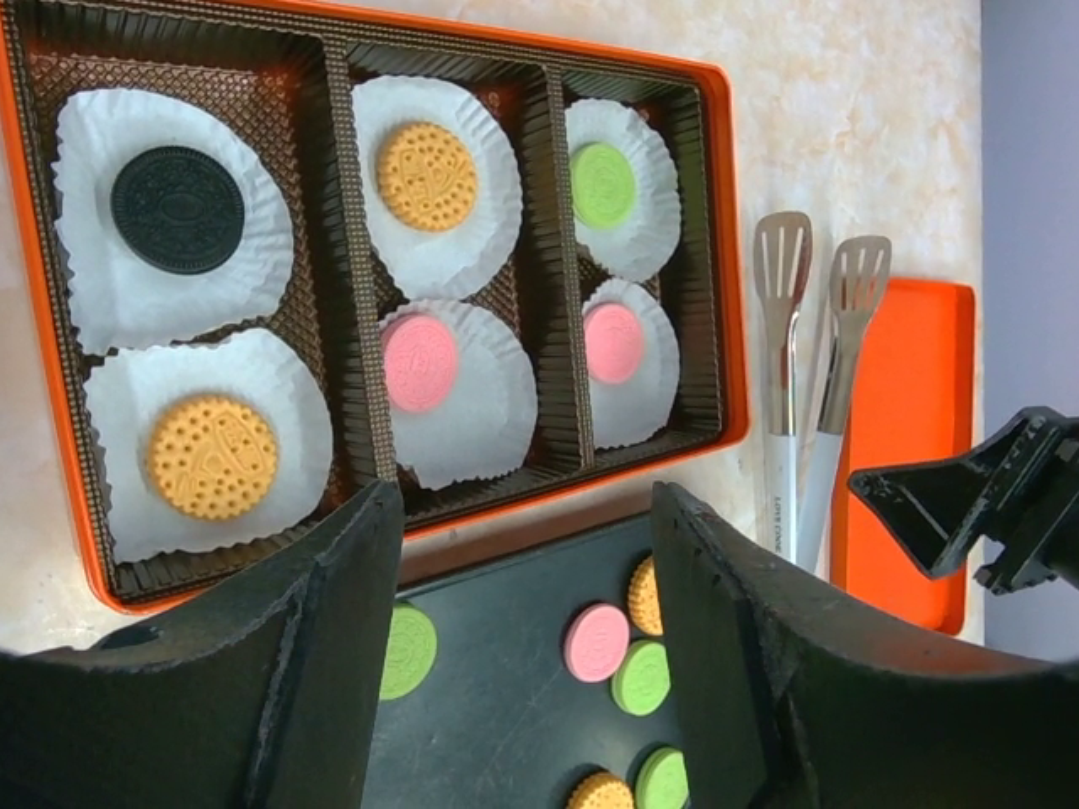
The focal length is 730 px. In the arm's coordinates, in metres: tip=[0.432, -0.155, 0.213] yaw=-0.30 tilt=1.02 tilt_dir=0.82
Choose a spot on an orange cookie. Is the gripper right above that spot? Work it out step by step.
Orange cookie: pixel (211, 455)
Spot straight below the gripper: (268, 453)
Error right in the image ≈ -0.022 m
Error up in the image ≈ 0.000 m
Image right, in the arm's axes = (cos(yaw), sin(yaw)) = (cos(-0.30), sin(-0.30)) = (0.955, -0.296)
Image up, in the arm's axes = (-sin(yaw), cos(yaw)) = (0.296, 0.955)
Move = error right × image right + error up × image up = -0.022 × (0.955, -0.296) + 0.000 × (0.296, 0.955) = (-0.021, 0.007) m
Target = tip + move = (0.432, -0.155) + (-0.021, 0.007) = (0.411, -0.148) m
Length of the move = √((-0.021)² + 0.007²) = 0.022 m
Lined up (within 0.02 m)? 0.022 ≥ 0.02, so no
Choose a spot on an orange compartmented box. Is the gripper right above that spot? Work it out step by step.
Orange compartmented box: pixel (262, 59)
Spot straight below the gripper: (268, 453)
Error right in the image ≈ -0.009 m
Error up in the image ≈ 0.153 m
Image right, in the arm's axes = (cos(yaw), sin(yaw)) = (cos(-0.30), sin(-0.30)) = (0.955, -0.296)
Image up, in the arm's axes = (-sin(yaw), cos(yaw)) = (0.296, 0.955)
Move = error right × image right + error up × image up = -0.009 × (0.955, -0.296) + 0.153 × (0.296, 0.955) = (0.037, 0.149) m
Target = tip + move = (0.432, -0.155) + (0.037, 0.149) = (0.469, -0.006) m
Length of the move = √(0.037² + 0.149²) = 0.154 m
Lined up (within 0.02 m)? 0.154 ≥ 0.02, so no
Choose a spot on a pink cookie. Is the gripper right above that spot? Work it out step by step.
Pink cookie: pixel (594, 648)
Spot straight below the gripper: (268, 453)
Error right in the image ≈ 0.188 m
Error up in the image ≈ -0.118 m
Image right, in the arm's axes = (cos(yaw), sin(yaw)) = (cos(-0.30), sin(-0.30)) = (0.955, -0.296)
Image up, in the arm's axes = (-sin(yaw), cos(yaw)) = (0.296, 0.955)
Move = error right × image right + error up × image up = 0.188 × (0.955, -0.296) + (-0.118) × (0.296, 0.955) = (0.145, -0.168) m
Target = tip + move = (0.432, -0.155) + (0.145, -0.168) = (0.577, -0.323) m
Length of the move = √(0.145² + (-0.168)²) = 0.222 m
Lined up (within 0.02 m)? 0.222 ≥ 0.02, so no
